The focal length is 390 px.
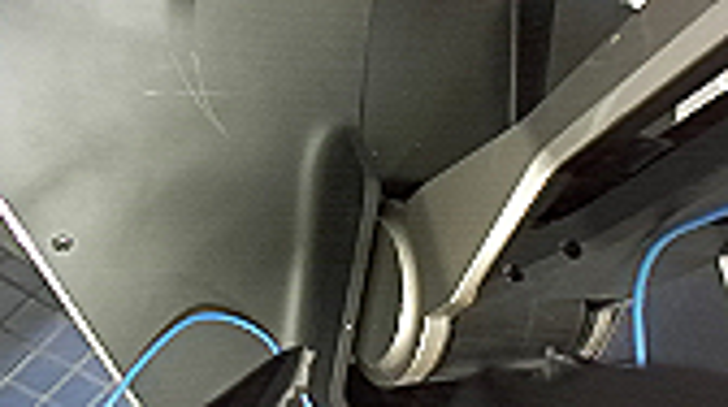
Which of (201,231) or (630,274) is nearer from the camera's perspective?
(630,274)

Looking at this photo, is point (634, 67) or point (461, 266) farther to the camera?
point (461, 266)

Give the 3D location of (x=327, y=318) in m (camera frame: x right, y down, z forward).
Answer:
(-0.021, 0.074, 0.276)

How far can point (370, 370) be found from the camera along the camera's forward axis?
0.870ft

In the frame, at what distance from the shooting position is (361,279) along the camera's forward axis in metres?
0.265

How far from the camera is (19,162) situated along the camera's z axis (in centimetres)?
21.6

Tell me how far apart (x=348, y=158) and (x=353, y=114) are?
4.0cm

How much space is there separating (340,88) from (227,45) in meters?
0.081

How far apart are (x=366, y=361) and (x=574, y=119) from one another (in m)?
0.194

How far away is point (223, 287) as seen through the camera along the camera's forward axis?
26.6cm

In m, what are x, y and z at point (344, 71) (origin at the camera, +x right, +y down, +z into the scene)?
(-0.010, -0.106, 0.289)

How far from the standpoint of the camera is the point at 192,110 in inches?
9.87

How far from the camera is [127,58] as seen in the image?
23.4 centimetres

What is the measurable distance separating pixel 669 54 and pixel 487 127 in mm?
242

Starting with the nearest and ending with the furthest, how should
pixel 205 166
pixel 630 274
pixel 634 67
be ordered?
pixel 634 67
pixel 630 274
pixel 205 166

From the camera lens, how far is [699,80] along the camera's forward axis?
14.3 centimetres

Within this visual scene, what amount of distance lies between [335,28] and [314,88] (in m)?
0.049

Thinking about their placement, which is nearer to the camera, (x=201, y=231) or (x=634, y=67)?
(x=634, y=67)

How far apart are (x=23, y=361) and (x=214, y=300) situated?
440mm

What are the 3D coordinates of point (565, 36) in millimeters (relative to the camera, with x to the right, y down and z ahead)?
(205, -175, 381)

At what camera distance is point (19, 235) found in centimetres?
21.9

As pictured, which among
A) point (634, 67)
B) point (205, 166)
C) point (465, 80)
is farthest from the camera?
point (465, 80)

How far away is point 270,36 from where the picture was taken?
26.7 centimetres
